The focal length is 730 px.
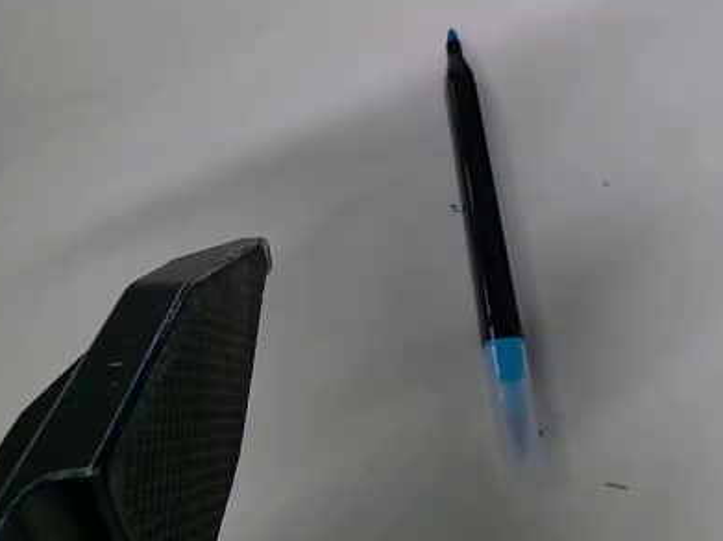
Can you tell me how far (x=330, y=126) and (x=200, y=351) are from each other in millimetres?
155

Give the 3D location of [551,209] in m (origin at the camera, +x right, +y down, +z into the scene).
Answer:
(0.058, -0.019, 0.218)

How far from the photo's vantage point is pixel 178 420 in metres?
0.072

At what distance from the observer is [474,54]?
0.791 ft

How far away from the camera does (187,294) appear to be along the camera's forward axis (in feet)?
0.252

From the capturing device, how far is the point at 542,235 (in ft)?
0.702

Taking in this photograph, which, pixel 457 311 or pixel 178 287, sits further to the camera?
pixel 457 311

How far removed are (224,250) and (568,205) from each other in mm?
148

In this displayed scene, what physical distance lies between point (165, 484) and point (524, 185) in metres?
0.173

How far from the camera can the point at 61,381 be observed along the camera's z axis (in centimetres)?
6.9

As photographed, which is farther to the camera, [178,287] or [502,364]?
[502,364]

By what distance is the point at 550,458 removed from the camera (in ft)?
0.591

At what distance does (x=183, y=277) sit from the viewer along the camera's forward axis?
0.081 metres

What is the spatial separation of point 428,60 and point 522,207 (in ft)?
0.200

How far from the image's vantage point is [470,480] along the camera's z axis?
6.88 inches

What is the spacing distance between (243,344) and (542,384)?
4.60 inches

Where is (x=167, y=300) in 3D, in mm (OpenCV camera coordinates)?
(-19, 3, 75)

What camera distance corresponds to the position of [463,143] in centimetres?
21.5

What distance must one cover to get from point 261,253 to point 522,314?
0.376ft

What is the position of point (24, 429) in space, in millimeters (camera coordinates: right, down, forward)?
(-28, 13, 64)
